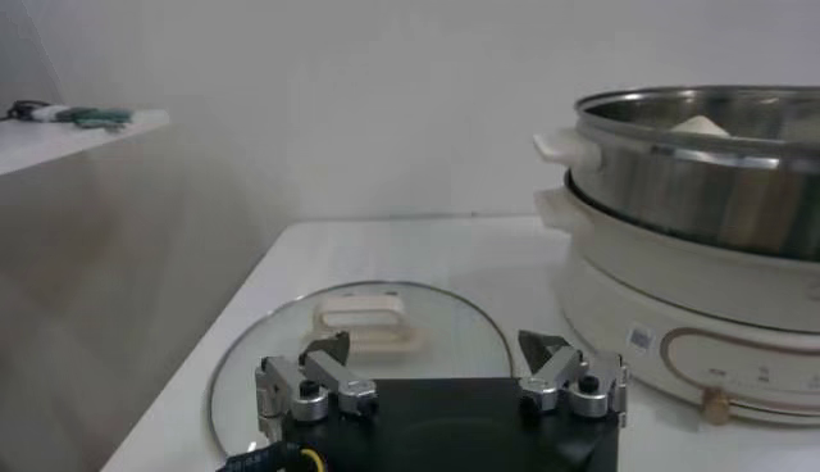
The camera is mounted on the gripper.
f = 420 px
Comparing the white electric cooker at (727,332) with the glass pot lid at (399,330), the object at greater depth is the glass pot lid.
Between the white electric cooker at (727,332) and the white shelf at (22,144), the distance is 633 mm.
